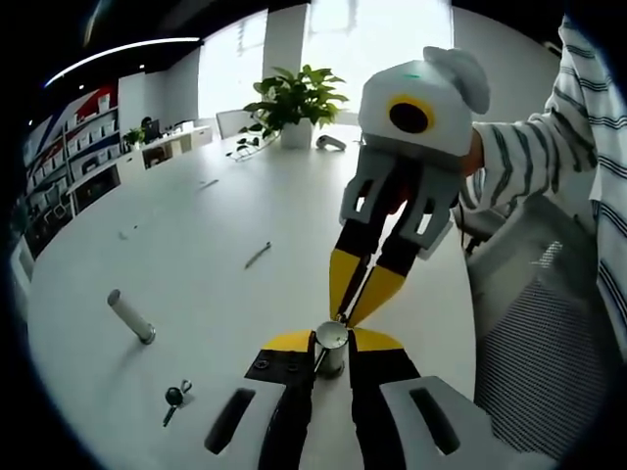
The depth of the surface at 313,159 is 64 cm.
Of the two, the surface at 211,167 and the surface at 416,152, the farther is the surface at 211,167.
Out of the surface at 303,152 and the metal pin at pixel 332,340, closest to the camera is the metal pin at pixel 332,340.
